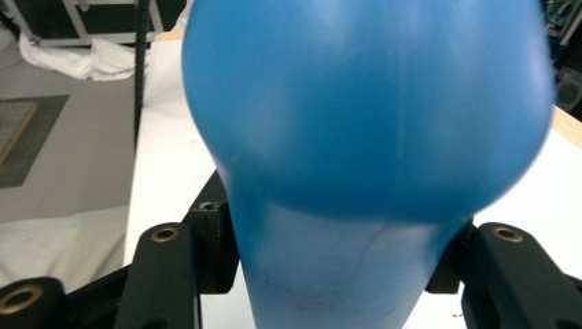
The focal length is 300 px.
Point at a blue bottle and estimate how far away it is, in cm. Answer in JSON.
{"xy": [371, 103], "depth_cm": 4.2}
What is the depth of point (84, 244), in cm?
38.5
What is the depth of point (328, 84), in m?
0.042
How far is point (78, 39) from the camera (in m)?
1.710
